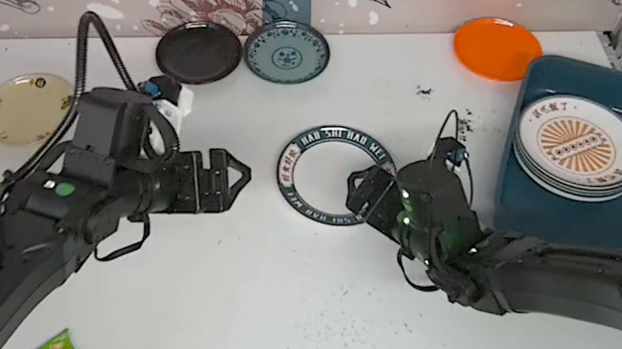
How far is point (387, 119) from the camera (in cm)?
111.8
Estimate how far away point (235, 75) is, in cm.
117.4
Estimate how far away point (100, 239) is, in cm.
59.9
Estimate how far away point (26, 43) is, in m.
1.243
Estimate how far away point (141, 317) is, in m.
0.909
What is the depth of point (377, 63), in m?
1.189
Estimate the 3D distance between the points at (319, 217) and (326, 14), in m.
0.409
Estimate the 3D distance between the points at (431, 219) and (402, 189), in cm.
4.4
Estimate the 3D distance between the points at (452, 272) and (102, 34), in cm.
43.3
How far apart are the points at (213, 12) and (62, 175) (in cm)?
64.2
